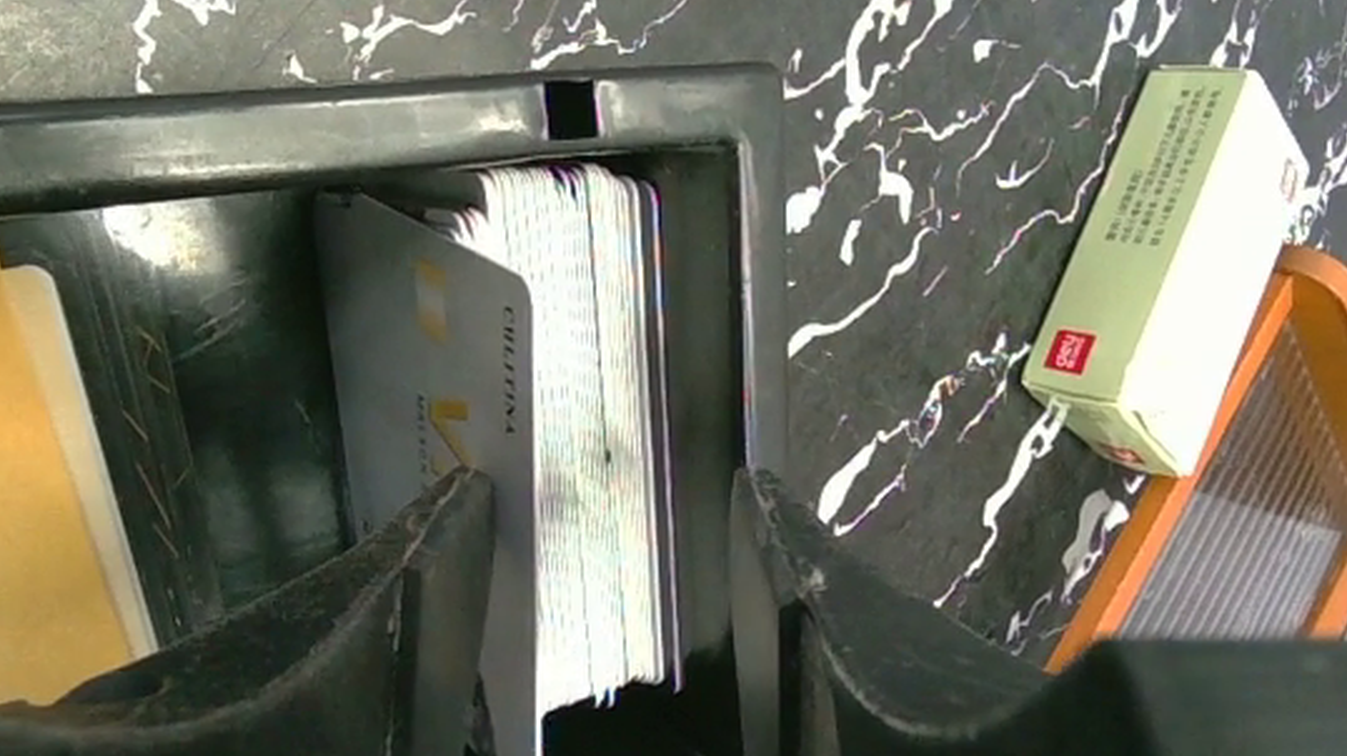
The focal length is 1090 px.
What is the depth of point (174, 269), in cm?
17.7
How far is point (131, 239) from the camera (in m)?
0.17
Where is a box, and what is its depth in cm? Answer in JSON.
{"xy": [1165, 276], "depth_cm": 30.9}
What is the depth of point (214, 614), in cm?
19.2
